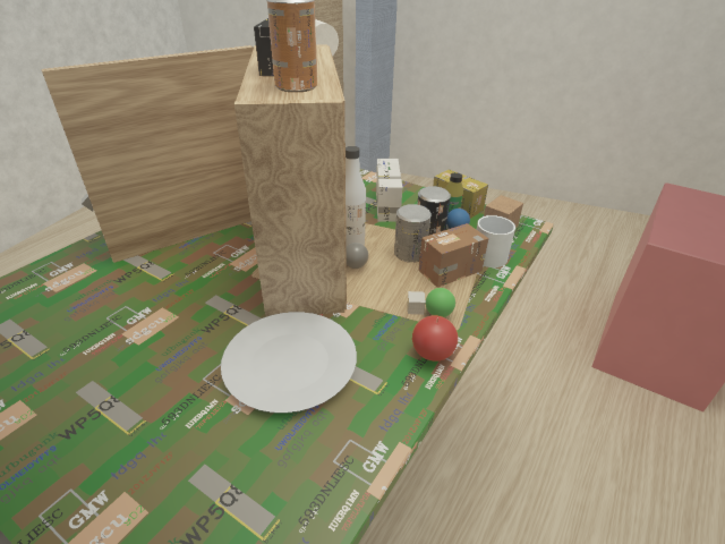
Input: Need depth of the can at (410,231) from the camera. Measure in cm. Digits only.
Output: 98.3
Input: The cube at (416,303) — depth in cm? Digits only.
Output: 87.9
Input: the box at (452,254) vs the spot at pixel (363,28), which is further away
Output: spot at pixel (363,28)
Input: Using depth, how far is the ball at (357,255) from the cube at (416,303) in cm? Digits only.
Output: 17.5
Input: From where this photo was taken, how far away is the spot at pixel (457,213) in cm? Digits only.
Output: 110.7
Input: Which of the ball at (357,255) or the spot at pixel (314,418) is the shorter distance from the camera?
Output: spot at pixel (314,418)
